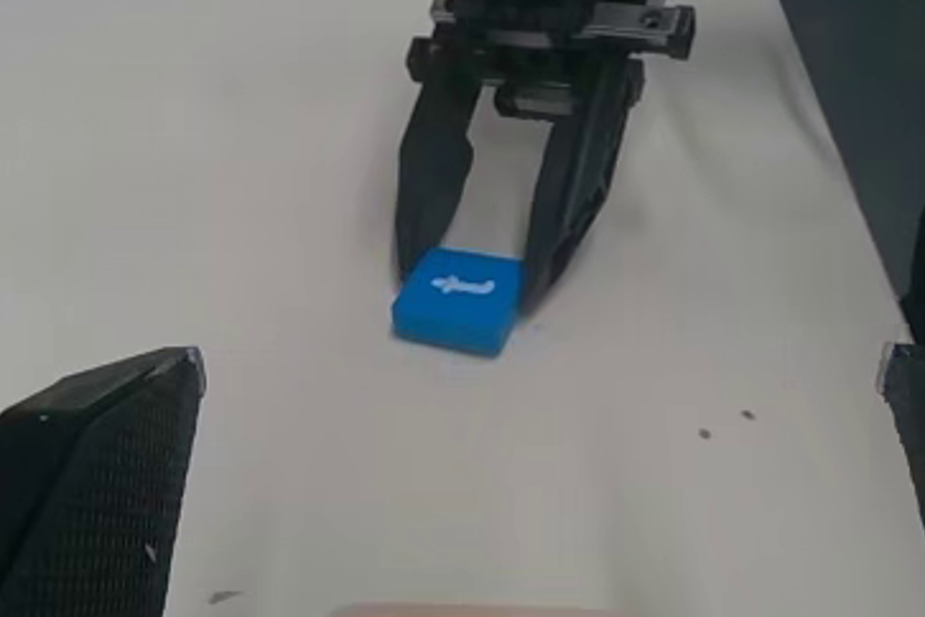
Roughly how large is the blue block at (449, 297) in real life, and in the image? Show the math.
Real size ~ 3.4 cm
Edges: (404, 288), (517, 311)
Apparent size = sqrt((517 - 404)**2 + (311 - 288)**2) = 115 px
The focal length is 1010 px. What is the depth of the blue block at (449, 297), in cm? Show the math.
Depth = focal length * real size / apparent size = 1010 * 3.4 / 115 = 29.9 cm
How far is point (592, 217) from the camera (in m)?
0.313
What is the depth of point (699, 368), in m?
0.276
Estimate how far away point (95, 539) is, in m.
0.075
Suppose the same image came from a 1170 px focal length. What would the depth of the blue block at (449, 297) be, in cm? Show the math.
Depth = focal length * real size / apparent size = 1170 * 3.4 / 115 = 34.6 cm
